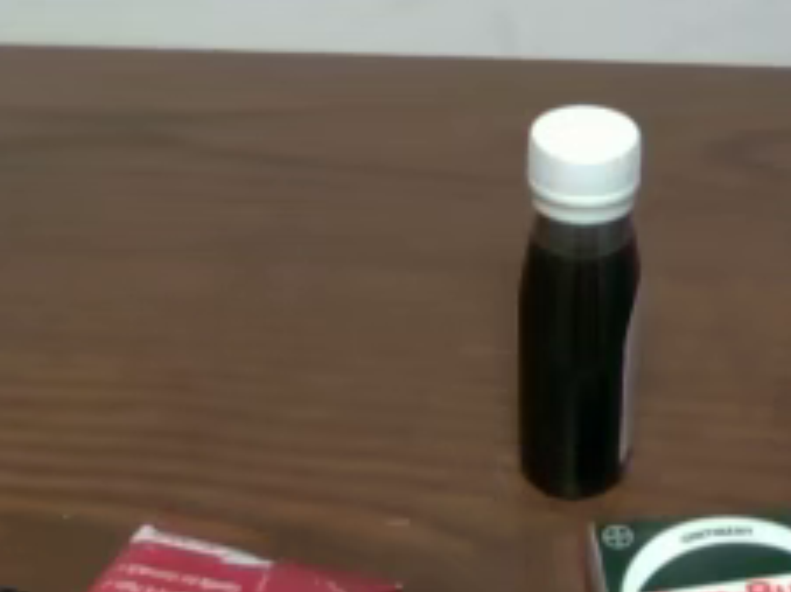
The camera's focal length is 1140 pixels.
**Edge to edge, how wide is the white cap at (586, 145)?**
~28 mm

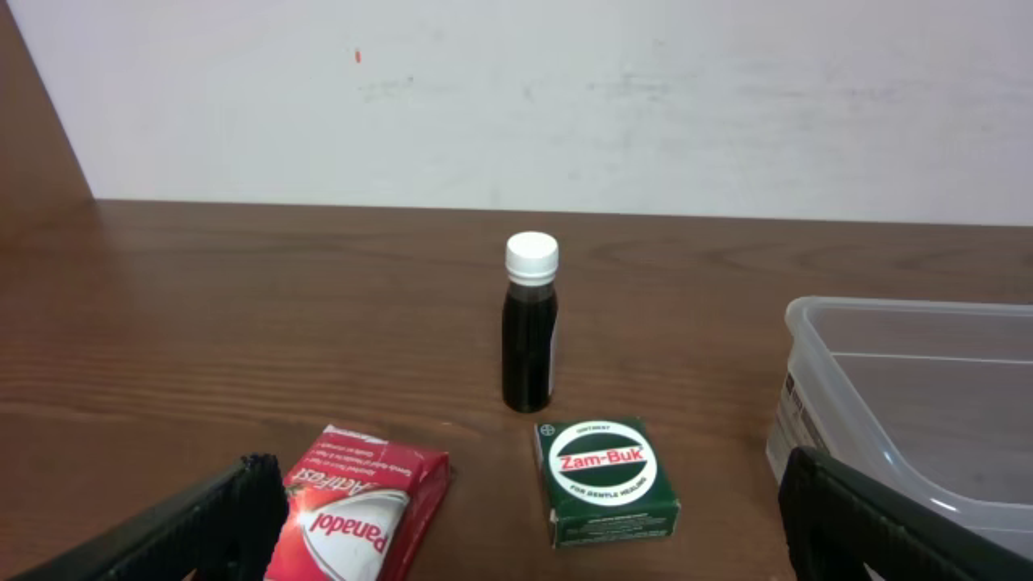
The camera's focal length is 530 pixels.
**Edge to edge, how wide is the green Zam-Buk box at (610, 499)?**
~62 mm

